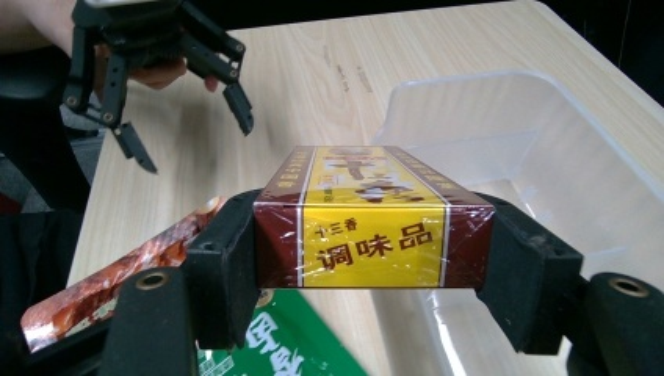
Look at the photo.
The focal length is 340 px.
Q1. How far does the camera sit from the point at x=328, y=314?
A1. It's about 0.249 metres away.

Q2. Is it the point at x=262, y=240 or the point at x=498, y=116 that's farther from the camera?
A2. It would be the point at x=498, y=116.

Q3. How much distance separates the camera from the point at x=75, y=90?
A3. Looks like 0.233 metres.

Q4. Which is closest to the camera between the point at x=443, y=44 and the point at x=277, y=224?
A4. The point at x=277, y=224 is the nearer one.

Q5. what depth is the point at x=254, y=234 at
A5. About 0.078 metres from the camera.

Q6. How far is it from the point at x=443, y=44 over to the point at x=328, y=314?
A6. Approximately 0.376 metres.

